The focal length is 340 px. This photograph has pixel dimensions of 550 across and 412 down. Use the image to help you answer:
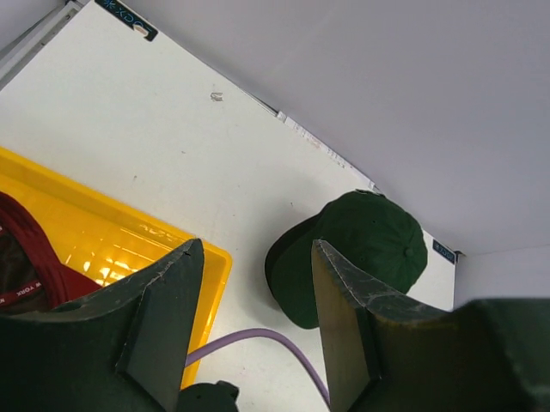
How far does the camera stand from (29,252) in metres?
0.442

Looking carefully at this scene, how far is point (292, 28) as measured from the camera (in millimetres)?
594

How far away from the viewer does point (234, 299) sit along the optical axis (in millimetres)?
591

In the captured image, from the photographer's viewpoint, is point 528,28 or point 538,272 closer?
point 528,28

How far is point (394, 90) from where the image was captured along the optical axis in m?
0.639

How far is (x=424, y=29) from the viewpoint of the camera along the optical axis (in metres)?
0.526

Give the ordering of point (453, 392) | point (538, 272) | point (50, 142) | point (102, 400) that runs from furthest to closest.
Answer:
point (538, 272), point (50, 142), point (102, 400), point (453, 392)

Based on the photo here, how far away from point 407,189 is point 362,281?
2.792ft

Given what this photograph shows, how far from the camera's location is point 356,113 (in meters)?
0.718

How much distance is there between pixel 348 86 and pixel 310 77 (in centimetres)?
7.7

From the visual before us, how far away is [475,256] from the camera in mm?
1022

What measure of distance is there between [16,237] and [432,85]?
2.292 ft

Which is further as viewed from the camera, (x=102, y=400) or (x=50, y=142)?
(x=50, y=142)

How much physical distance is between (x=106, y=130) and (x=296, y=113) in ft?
1.338

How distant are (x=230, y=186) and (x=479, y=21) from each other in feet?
1.561

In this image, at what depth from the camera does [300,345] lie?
64.0 centimetres

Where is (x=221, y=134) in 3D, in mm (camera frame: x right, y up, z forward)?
(-93, 148, 665)

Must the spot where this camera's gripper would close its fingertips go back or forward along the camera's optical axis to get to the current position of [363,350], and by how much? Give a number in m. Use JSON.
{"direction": "back", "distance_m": 0.084}

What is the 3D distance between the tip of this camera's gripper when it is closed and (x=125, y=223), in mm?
418

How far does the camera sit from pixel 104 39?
1.915 feet

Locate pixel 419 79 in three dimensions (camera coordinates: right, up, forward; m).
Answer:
(0.272, 0.233, 0.601)

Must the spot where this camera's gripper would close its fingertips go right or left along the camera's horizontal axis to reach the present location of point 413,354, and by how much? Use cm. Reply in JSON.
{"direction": "right", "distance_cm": 2.7}

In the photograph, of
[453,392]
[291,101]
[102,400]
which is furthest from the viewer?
[291,101]

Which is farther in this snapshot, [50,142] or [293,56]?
[293,56]

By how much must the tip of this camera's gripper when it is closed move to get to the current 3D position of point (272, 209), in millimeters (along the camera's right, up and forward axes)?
(14, 17, 537)

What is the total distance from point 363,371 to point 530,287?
1043mm

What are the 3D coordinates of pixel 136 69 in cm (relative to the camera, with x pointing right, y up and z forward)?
(-23.8, 25.2, 60.2)
